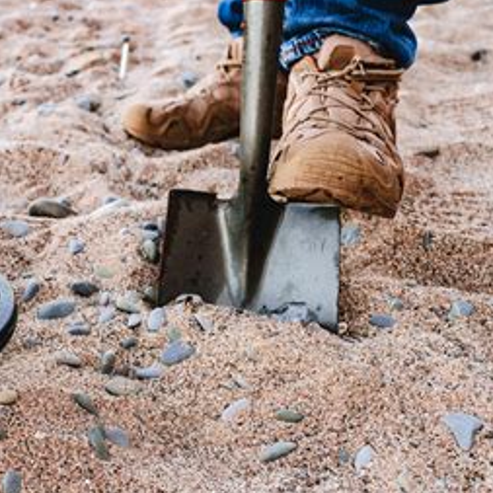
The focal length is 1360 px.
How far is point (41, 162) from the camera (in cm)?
176.1
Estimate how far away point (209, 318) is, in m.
1.315
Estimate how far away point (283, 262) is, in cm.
134.5
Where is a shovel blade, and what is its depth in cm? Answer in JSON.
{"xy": [267, 264], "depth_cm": 134.8}
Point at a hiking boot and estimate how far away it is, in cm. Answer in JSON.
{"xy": [341, 131], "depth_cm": 145.1}
